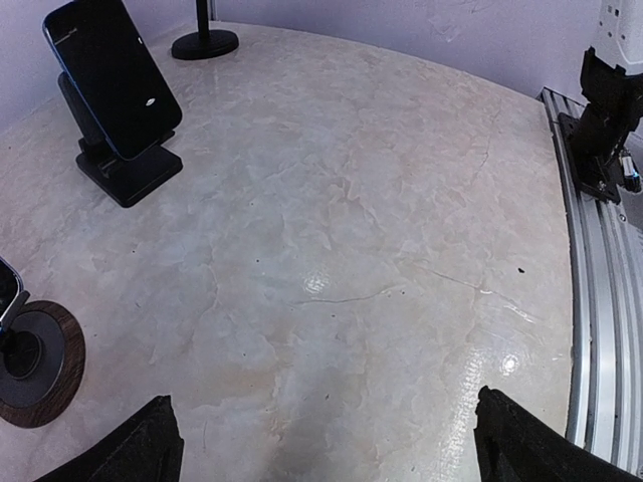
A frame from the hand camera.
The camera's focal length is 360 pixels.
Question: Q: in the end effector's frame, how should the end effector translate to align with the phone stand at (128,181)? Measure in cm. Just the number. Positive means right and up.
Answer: -17.3, 1.2

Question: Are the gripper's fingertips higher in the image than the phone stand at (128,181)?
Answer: no

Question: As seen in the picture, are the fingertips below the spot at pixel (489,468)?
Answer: no

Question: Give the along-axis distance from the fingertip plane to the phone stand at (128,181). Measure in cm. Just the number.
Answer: 21.4

